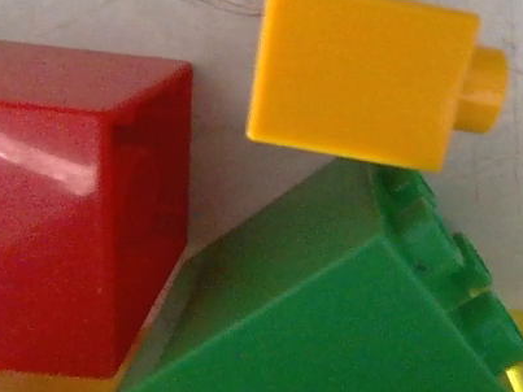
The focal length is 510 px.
Q1. What is the current distance between the fingertips and the small orange cube?
A1. 6.2 cm away.

